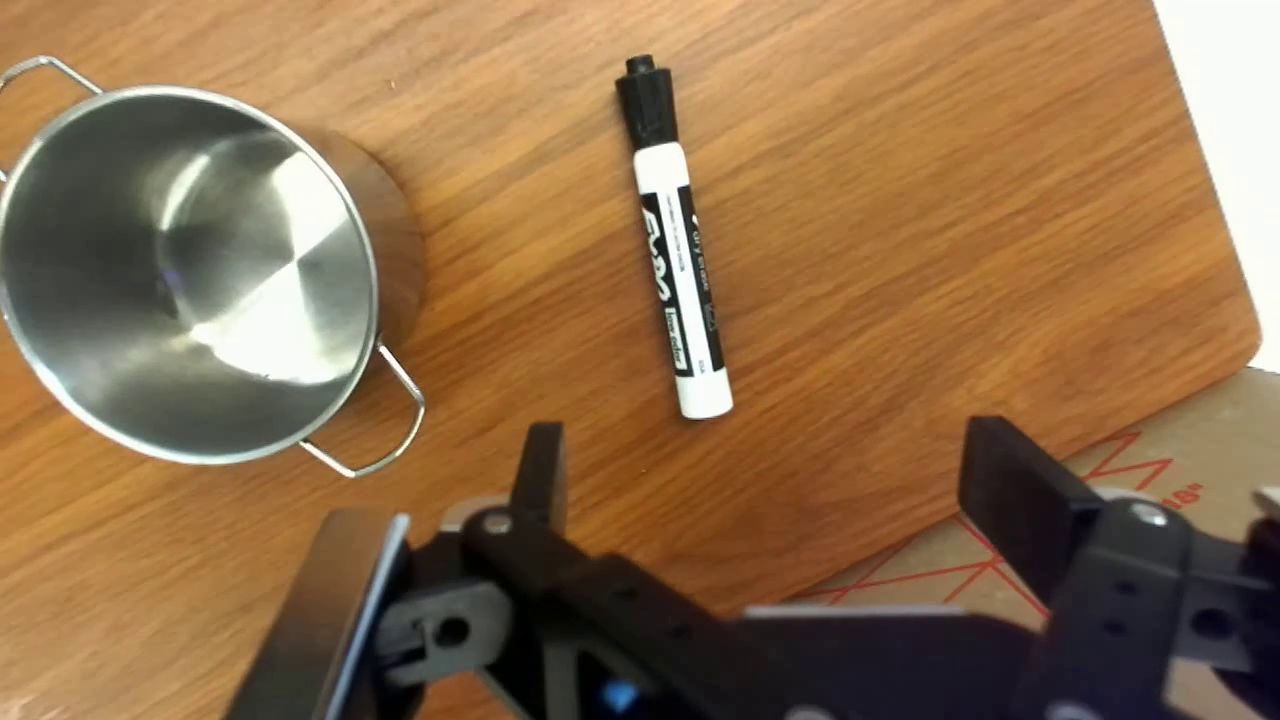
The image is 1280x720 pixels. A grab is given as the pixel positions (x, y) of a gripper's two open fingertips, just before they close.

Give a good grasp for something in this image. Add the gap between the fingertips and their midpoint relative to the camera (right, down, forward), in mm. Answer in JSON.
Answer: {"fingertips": [[618, 253], [728, 230]], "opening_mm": 39, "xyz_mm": [11, -42, 255]}

